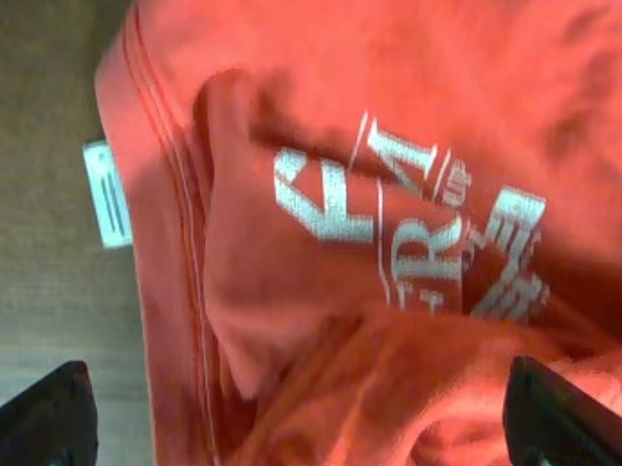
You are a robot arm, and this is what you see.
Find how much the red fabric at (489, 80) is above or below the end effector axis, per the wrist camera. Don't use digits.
Two centimetres up.
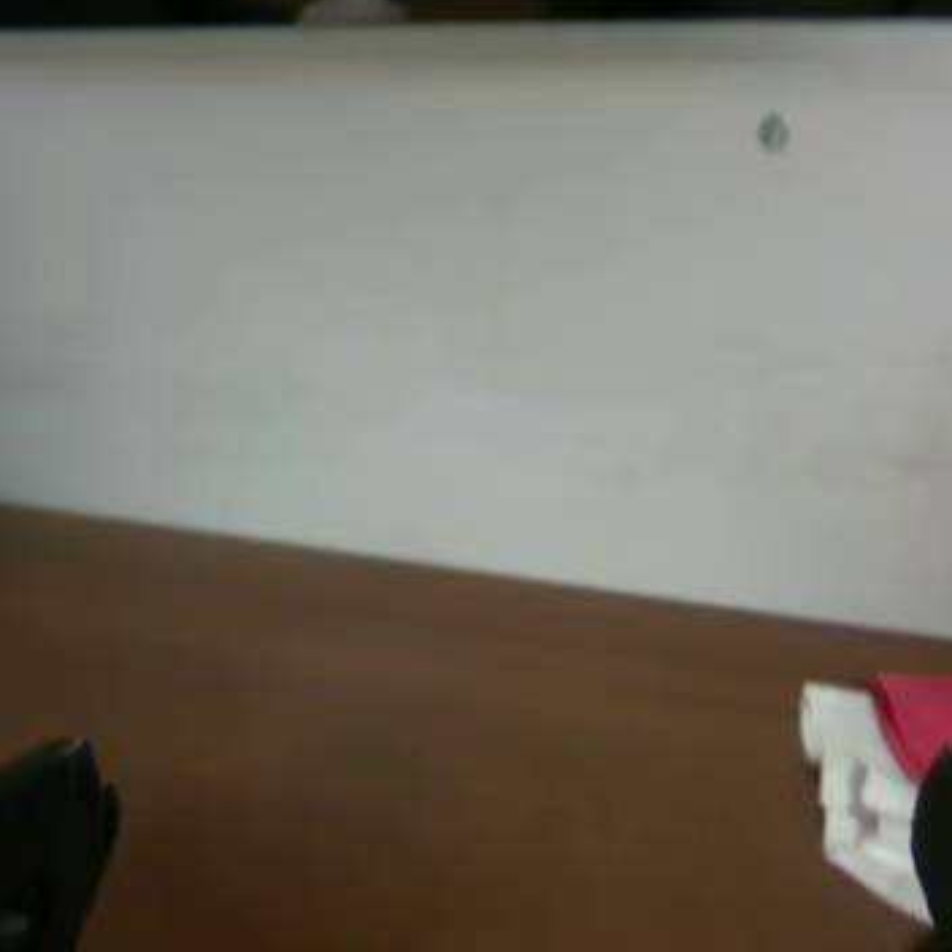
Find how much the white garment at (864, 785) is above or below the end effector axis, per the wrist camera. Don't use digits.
Twenty-eight centimetres down.
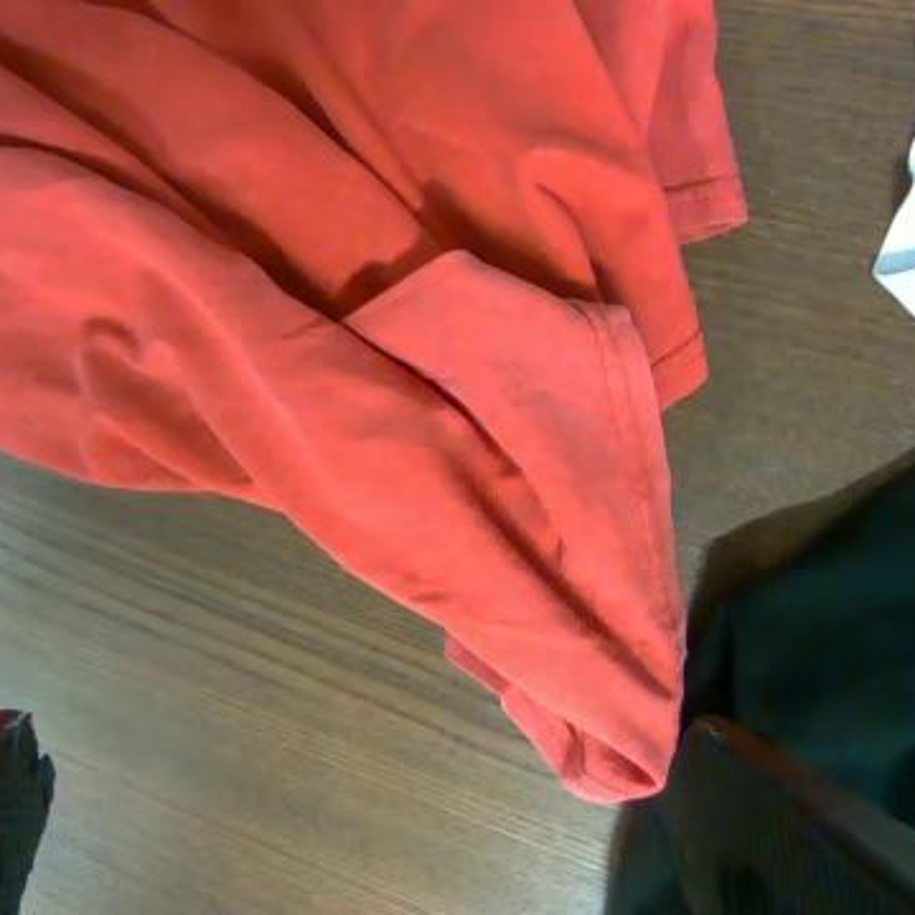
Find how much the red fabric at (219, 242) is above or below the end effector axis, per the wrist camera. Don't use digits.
Two centimetres up.
